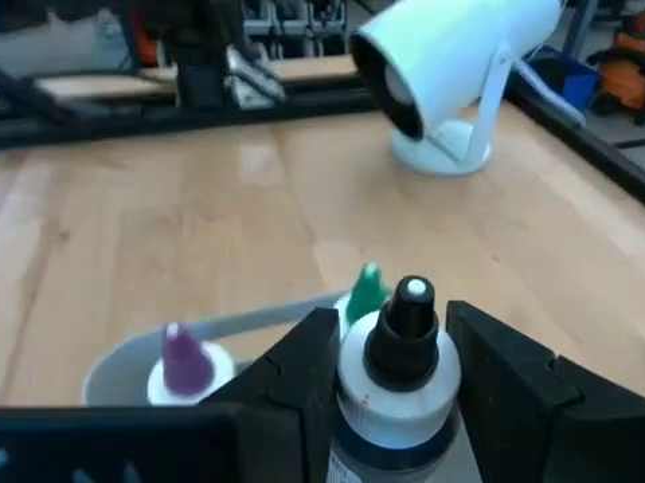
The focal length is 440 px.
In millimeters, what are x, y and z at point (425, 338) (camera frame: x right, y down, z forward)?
(20, 19, 82)

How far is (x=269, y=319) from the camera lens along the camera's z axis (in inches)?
7.26

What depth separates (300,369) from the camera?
70 mm

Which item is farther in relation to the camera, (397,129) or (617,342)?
(397,129)

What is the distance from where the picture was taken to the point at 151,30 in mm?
429

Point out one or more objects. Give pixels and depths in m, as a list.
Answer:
- green-tipped bottle (366,287): 0.143 m
- food coloring bottle (399,352): 0.082 m
- purple-tipped bottle (182,361): 0.128 m
- white collar (393,393): 0.086 m

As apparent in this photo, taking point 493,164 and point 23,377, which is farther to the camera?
point 493,164

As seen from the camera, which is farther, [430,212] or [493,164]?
[493,164]

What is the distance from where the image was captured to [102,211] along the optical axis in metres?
0.372

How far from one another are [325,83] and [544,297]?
1.187 ft

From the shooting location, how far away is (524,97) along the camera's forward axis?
1.661 feet

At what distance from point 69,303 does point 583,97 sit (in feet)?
8.944

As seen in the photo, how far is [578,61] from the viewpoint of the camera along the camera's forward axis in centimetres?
256.8

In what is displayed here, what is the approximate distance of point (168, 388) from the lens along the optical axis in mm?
135

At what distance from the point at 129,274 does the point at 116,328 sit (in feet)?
0.157

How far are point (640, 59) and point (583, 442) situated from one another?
108.97 inches

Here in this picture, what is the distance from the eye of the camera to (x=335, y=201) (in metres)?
0.380

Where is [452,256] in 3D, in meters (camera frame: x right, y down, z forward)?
(0.100, 0.012, 0.328)
